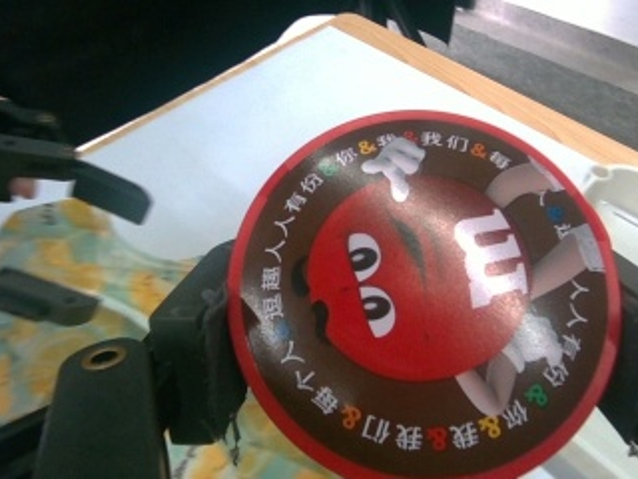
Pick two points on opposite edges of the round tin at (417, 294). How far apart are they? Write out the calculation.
True size ~ 6.8 cm
Opposite edges: (230, 294), (617, 294)
Size in pixels = 617 - 230 = 387 px
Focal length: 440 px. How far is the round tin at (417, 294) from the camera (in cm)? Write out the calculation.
Distance = focal length * true size / size in pixels = 440 * 6.8 / 387 = 7.7 cm
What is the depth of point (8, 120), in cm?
21.3
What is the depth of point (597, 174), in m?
0.33
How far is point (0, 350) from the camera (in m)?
0.24
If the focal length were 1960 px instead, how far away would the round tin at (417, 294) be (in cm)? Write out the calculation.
Distance = focal length * true size / size in pixels = 1960 * 6.8 / 387 = 34.4 cm
